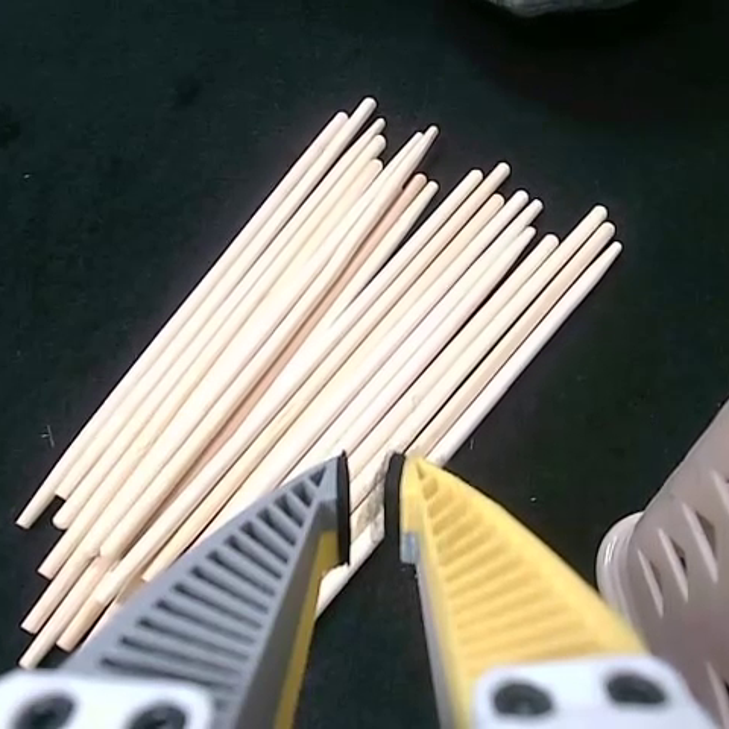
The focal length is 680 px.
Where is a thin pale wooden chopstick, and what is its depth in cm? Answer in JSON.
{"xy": [40, 500], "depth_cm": 20.5}
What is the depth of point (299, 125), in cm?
29.3
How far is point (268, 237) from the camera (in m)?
0.255
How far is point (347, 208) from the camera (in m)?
0.261
